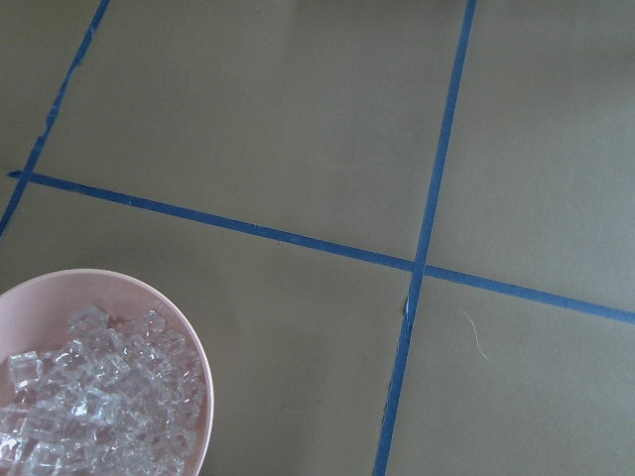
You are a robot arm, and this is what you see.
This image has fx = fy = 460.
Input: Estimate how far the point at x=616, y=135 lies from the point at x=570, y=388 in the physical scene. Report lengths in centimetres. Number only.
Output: 26.0
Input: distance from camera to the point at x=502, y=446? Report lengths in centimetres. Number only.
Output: 39.2
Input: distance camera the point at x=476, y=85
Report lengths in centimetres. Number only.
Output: 48.5
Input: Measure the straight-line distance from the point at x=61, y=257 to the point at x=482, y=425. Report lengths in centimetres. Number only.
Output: 41.7
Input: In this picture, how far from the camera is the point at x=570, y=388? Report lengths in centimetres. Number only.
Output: 40.4
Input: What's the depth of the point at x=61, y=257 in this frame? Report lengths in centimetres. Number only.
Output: 43.9
